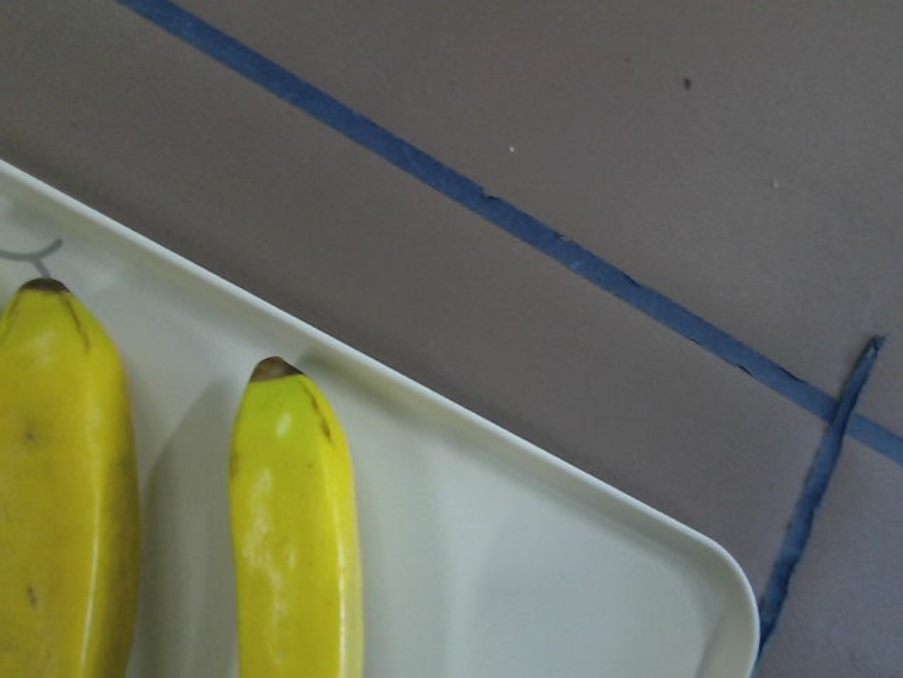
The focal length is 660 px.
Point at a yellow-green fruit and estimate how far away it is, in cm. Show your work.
Position in the image: (297, 550)
Opposite edges: (231, 522), (356, 515)
Apparent size = sqrt((356 - 231)^2 + (522 - 515)^2) = 125 px
Real size: about 3.4 cm
Depth = focal length * real size / apparent size = 660 * 3.4 / 125 = 18.0 cm
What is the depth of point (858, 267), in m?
0.268
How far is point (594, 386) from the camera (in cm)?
23.6
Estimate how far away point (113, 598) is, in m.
0.165
